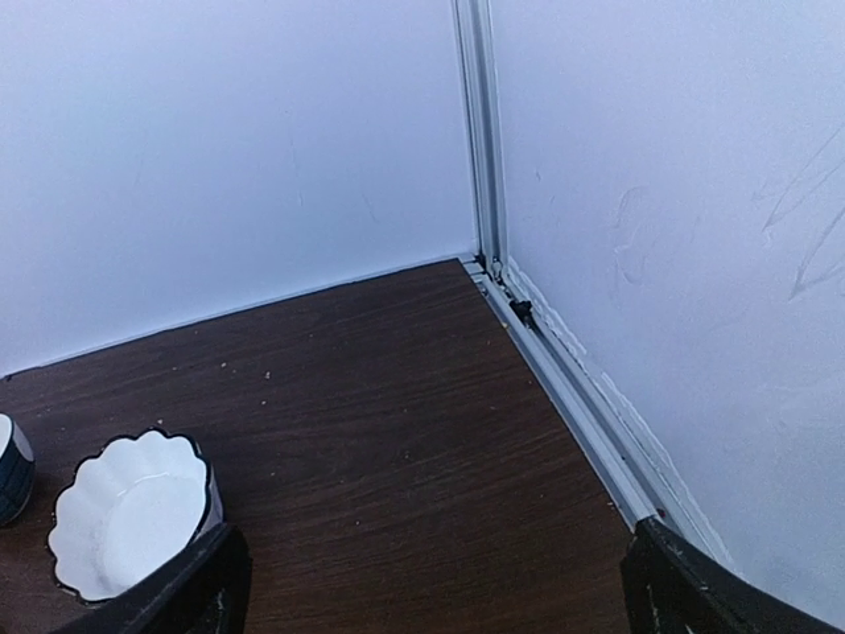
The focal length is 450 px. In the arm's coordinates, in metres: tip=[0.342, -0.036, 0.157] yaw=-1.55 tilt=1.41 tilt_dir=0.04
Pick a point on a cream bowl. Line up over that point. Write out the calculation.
Cream bowl: at (141, 498)
Going straight down, the gripper lands: below the image
Gap right in the image: about -0.232 m
Gap up in the image: about 0.099 m
Image right, in the arm's axes = (cos(yaw), sin(yaw)) = (cos(-1.55), sin(-1.55)) = (0.021, -1.000)
Image up, in the arm's axes = (-sin(yaw), cos(yaw)) = (1.000, 0.021)
Move = gap right * image right + gap up * image up = -0.232 * (0.021, -1.000) + 0.099 * (1.000, 0.021) = (0.094, 0.234) m
Target = tip + move = (0.342, -0.036) + (0.094, 0.234) = (0.436, 0.198) m
Distance to move = sqrt(0.094^2 + 0.234^2) = 0.252 m
Already lined up (within 0.02 m)? 0.252 >= 0.02, so no
